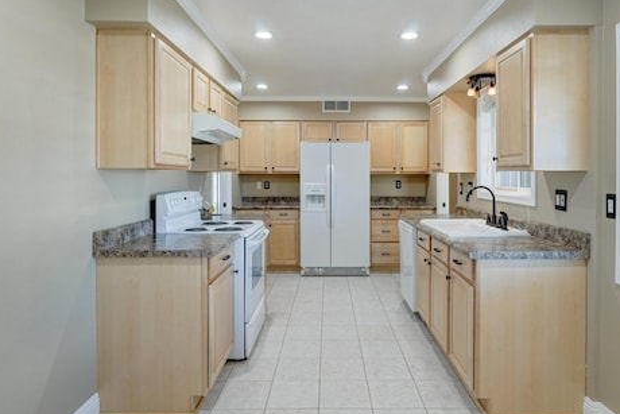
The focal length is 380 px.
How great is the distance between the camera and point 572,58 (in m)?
1.98

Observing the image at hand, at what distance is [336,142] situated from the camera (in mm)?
5323

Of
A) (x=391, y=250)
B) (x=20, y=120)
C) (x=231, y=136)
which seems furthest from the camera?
(x=391, y=250)

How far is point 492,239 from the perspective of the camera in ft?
8.06

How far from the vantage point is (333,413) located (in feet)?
7.44

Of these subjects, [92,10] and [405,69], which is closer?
[92,10]

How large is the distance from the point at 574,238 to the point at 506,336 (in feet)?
2.30

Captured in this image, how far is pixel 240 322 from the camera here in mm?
2881

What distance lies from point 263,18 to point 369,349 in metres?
2.64

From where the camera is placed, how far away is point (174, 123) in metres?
2.47

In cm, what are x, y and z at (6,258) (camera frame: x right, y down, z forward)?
(-122, 20, 166)

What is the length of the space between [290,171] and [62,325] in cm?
393

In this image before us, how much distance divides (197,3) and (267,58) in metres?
1.22

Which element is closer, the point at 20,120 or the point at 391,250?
the point at 20,120

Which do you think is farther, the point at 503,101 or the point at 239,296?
the point at 239,296

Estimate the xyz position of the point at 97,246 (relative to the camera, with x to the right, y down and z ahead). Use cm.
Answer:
(-116, 20, 222)

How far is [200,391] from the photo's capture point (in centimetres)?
226

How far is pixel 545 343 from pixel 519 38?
5.71 ft

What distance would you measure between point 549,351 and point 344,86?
12.3 feet

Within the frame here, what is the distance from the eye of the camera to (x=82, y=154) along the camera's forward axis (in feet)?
6.96

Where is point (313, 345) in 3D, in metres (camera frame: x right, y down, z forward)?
(0.04, 1.09, 3.14)

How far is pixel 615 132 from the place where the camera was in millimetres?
1830

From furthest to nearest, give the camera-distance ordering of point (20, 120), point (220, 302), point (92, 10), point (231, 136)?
point (231, 136)
point (220, 302)
point (92, 10)
point (20, 120)
